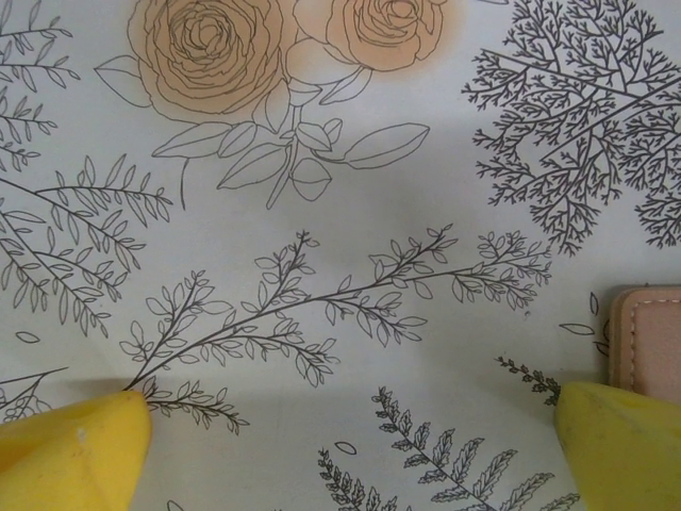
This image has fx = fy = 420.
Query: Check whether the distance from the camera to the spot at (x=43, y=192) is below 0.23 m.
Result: Yes.
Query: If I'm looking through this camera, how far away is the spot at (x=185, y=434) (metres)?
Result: 0.097
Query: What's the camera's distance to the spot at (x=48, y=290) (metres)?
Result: 0.098
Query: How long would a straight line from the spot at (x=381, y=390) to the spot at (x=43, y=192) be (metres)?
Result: 0.093
